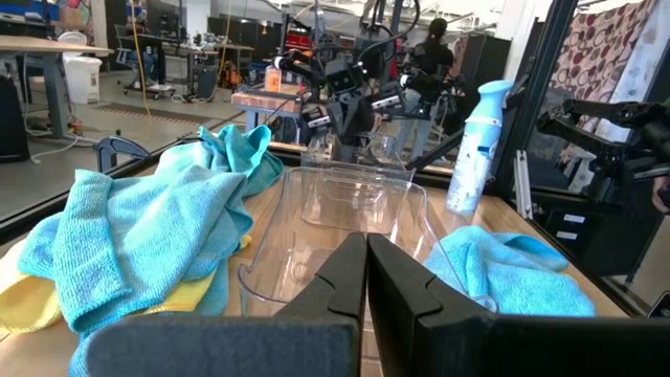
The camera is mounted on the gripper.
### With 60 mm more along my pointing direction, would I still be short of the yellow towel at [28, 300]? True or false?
True.

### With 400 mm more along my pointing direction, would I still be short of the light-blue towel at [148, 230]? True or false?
False.

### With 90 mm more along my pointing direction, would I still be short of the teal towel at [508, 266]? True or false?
True.

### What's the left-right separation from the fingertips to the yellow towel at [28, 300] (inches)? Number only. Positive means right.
-10.2

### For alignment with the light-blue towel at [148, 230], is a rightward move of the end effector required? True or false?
False.

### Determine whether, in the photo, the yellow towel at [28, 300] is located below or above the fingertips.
Below.

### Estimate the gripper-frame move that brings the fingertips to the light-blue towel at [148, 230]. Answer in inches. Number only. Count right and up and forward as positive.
[-7.1, -3.2, 6.8]

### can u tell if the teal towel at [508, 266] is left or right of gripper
right

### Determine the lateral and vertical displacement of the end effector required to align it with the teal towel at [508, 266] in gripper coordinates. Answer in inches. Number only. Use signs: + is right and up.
[6.7, -5.6]

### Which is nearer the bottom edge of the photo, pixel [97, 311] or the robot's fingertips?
Pixel [97, 311].

